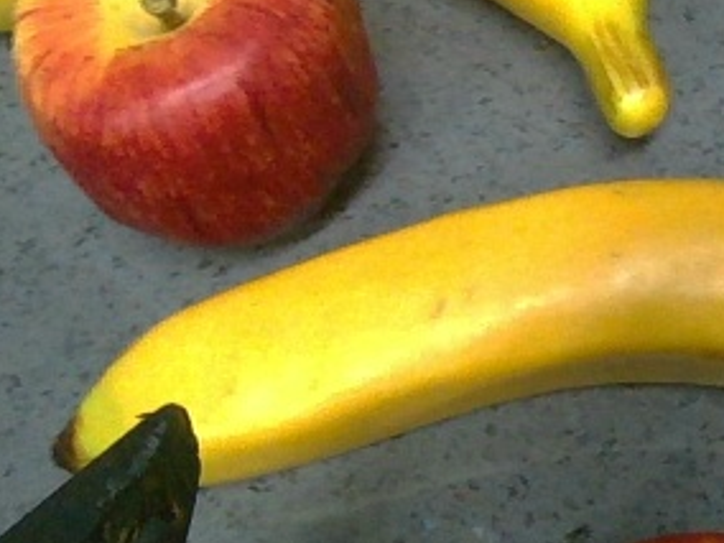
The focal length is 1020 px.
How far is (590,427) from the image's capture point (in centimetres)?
20.1

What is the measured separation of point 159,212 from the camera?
0.203 m

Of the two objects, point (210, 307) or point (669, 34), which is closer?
point (210, 307)

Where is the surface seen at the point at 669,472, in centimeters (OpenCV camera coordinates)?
(6.0, 3.9, 19.3)

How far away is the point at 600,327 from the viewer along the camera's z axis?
176 mm

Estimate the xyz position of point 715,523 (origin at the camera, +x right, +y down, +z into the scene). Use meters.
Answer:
(0.067, 0.048, 0.187)

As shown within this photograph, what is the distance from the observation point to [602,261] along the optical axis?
0.579 feet

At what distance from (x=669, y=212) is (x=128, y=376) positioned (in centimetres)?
10.2

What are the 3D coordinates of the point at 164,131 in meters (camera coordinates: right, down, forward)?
(-0.034, -0.025, 0.186)

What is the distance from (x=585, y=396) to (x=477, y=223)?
45 mm

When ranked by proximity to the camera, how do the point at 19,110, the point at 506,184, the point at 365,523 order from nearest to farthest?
the point at 365,523
the point at 506,184
the point at 19,110

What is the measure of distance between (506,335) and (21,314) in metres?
0.117

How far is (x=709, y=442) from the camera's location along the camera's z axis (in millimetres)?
194

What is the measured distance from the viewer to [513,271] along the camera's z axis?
17.9 centimetres

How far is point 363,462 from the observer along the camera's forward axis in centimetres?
20.8

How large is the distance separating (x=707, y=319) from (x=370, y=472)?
0.074 m

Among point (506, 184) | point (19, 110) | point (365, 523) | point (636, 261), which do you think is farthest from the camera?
point (19, 110)

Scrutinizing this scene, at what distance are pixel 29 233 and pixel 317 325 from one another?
3.80 inches

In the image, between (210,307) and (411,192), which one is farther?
(411,192)

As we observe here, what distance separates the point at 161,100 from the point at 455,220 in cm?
5.6

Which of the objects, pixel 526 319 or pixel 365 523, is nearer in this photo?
pixel 526 319

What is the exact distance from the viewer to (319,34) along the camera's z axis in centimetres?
19.0

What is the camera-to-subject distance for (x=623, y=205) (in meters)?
0.180
